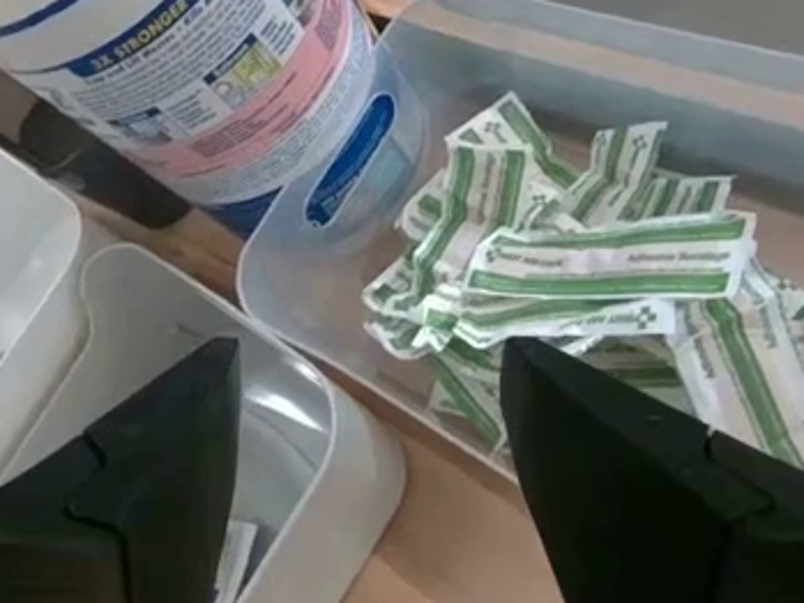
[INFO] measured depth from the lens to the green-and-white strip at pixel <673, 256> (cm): 21.1
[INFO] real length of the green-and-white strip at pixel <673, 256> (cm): 8.4
